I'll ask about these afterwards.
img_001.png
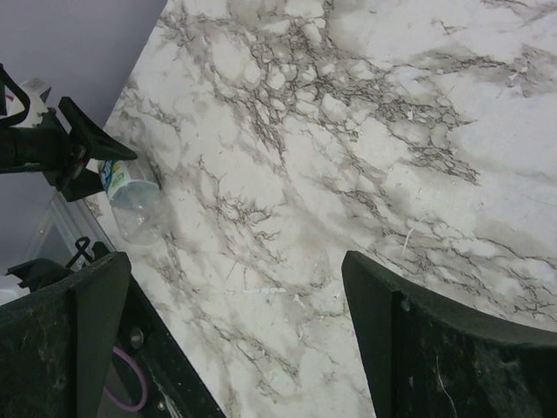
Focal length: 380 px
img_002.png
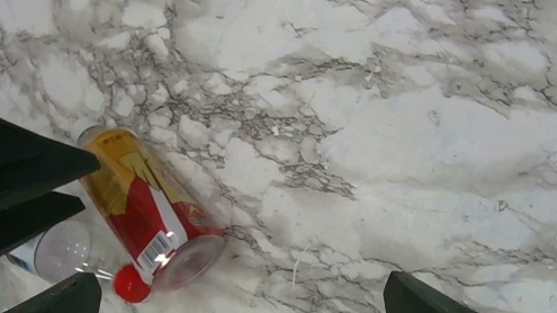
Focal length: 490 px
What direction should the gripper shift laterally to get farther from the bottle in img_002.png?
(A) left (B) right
(B) right
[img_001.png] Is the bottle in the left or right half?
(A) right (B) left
(B) left
